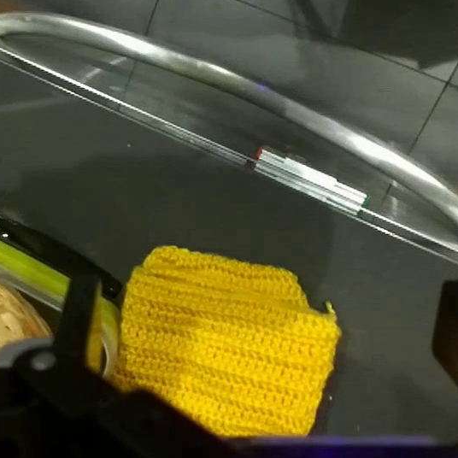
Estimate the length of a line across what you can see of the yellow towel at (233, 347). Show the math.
Real size ≈ 17.0 cm
Endpoints: (121, 325), (331, 368)
Size in the image = √((331 - 121)² + (368 - 325)²) = 214 px
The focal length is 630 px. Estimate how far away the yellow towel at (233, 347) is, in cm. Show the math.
Depth = focal length × real size / size in the image = 630 × 17.0 / 214 = 50.0 cm
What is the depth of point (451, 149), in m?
1.235
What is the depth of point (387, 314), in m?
0.502
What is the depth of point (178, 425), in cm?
9.0
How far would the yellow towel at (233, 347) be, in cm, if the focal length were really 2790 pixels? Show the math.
Depth = focal length × real size / size in the image = 2790 × 17.0 / 214 = 221.6 cm
